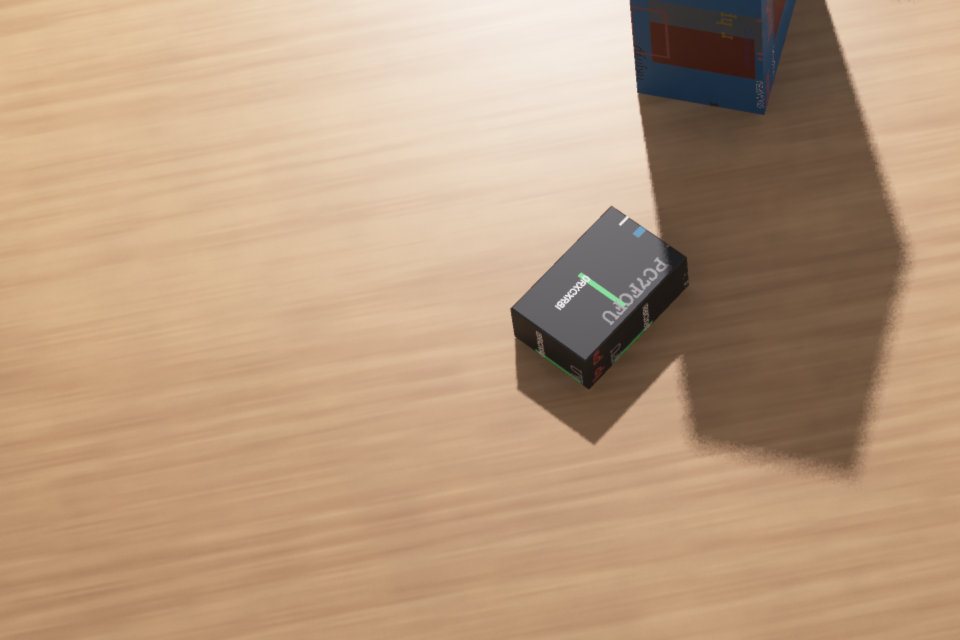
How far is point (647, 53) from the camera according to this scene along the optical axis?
1592 mm

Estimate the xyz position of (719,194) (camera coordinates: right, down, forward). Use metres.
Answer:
(0.114, -0.060, 1.591)

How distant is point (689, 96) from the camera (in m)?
1.614

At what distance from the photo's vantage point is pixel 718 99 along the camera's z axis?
1609 mm

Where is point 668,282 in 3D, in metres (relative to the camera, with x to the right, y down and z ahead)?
(0.087, -0.017, 1.544)

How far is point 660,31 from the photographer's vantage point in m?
1.573

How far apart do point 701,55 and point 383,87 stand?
163mm

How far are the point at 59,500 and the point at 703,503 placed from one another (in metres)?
0.296

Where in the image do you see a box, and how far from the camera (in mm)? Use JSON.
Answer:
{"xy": [600, 297], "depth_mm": 1536}

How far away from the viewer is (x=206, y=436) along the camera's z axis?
1.548 meters

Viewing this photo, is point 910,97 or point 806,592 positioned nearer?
point 806,592

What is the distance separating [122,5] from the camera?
167.9cm

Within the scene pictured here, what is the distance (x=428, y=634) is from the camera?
4.875ft

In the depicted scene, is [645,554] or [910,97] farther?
[910,97]

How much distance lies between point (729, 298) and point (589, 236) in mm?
72

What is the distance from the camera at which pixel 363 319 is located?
1.573 m

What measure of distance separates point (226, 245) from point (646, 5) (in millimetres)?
232
